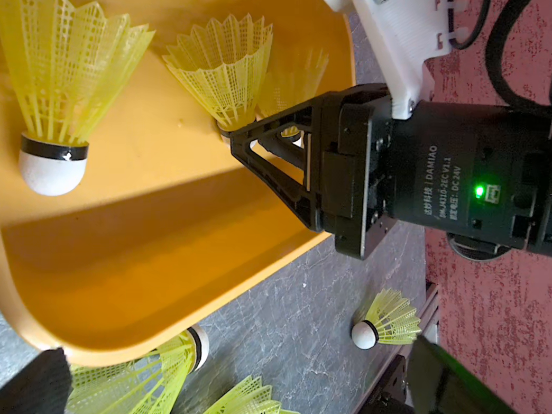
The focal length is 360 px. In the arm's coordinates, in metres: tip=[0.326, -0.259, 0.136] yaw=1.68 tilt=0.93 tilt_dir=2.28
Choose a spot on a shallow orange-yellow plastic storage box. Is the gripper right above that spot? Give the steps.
Shallow orange-yellow plastic storage box: pixel (112, 262)
Where the gripper would land: (55, 271)
Error right in the picture ≈ 0.026 m
Error up in the picture ≈ 0.000 m
Picture right, in the arm's axes = (cos(yaw), sin(yaw)) = (cos(1.68), sin(1.68)) = (-0.109, 0.994)
Picture up, in the arm's axes = (-sin(yaw), cos(yaw)) = (-0.994, -0.109)
Move = error right × picture right + error up × picture up = 0.026 × (-0.109, 0.994) + 0.000 × (-0.994, -0.109) = (-0.003, 0.026) m
Goal = tip + move = (0.326, -0.259) + (-0.003, 0.026) = (0.323, -0.233) m
Length of the move = √((-0.003)² + 0.026²) = 0.026 m
Lined up (within 0.02 m)? 0.026 ≥ 0.02, so no
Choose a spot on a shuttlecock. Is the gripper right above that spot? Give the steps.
Shuttlecock: pixel (390, 324)
Where the gripper would land: (55, 271)
Error right in the picture ≈ 0.362 m
Error up in the picture ≈ -0.128 m
Picture right, in the arm's axes = (cos(yaw), sin(yaw)) = (cos(1.68), sin(1.68)) = (-0.109, 0.994)
Picture up, in the arm's axes = (-sin(yaw), cos(yaw)) = (-0.994, -0.109)
Move = error right × picture right + error up × picture up = 0.362 × (-0.109, 0.994) + (-0.128) × (-0.994, -0.109) = (0.088, 0.374) m
Goal = tip + move = (0.326, -0.259) + (0.088, 0.374) = (0.414, 0.115) m
Length of the move = √(0.088² + 0.374²) = 0.384 m
Lined up (within 0.02 m)? 0.384 ≥ 0.02, so no
